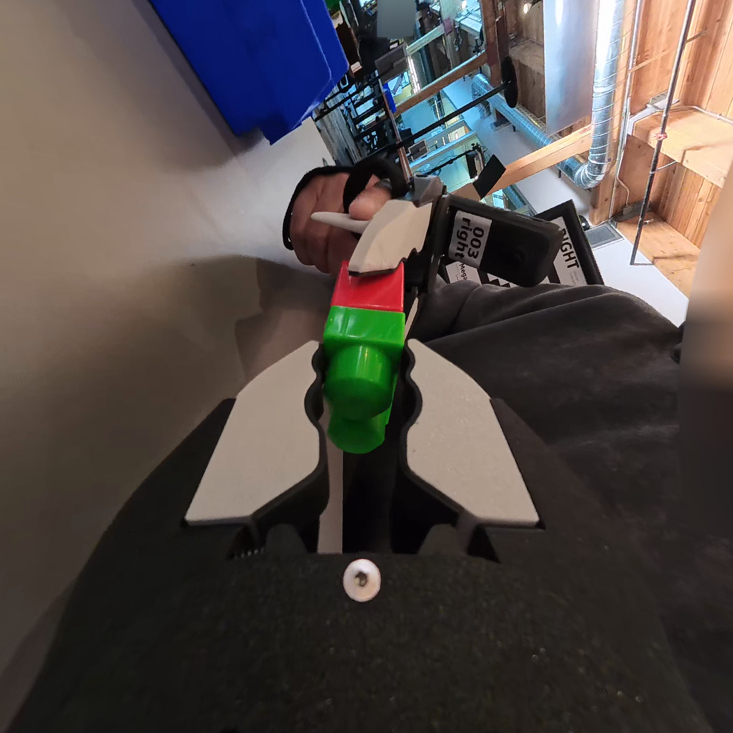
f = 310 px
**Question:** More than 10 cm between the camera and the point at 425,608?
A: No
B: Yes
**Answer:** A

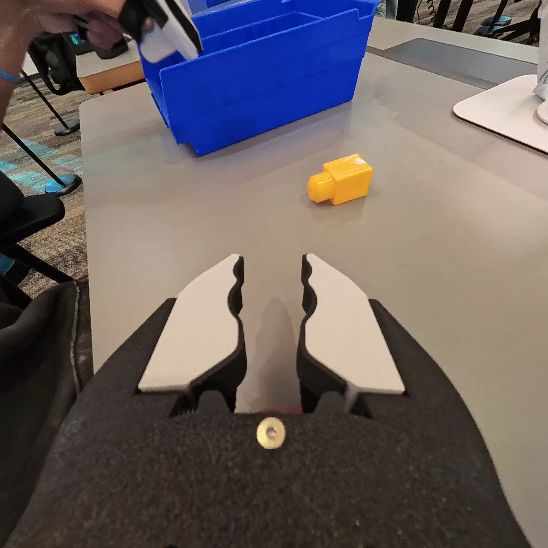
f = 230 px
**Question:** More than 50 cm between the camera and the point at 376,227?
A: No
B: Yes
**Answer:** A

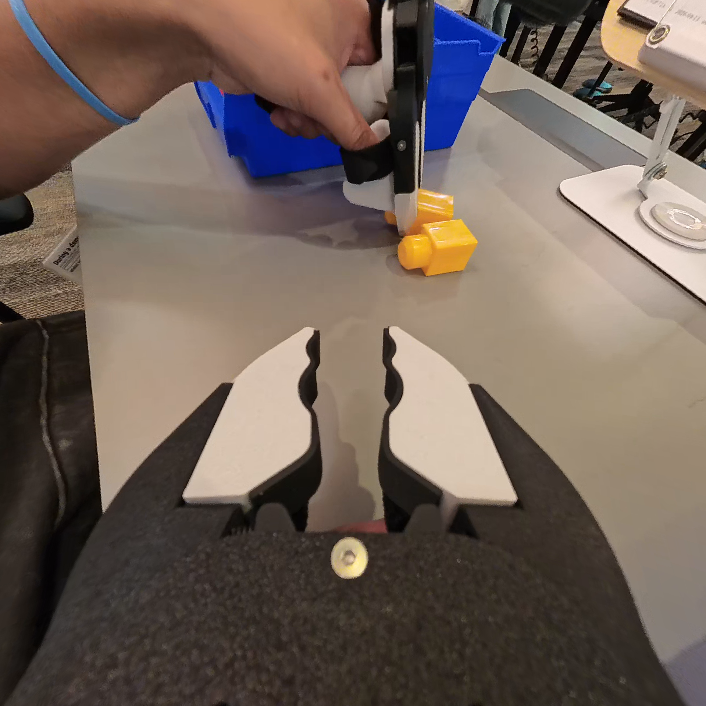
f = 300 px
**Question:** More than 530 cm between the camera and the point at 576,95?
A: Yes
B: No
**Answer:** B

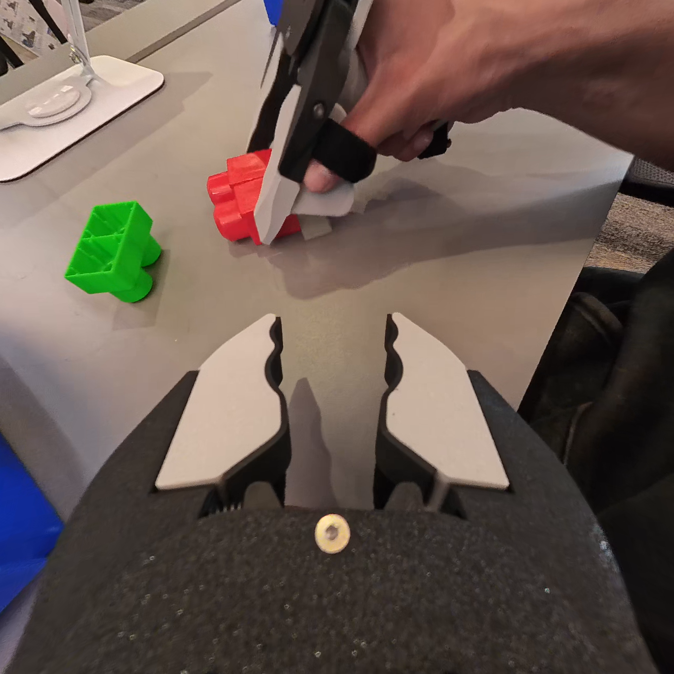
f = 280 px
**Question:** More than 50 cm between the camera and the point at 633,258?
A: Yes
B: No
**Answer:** A

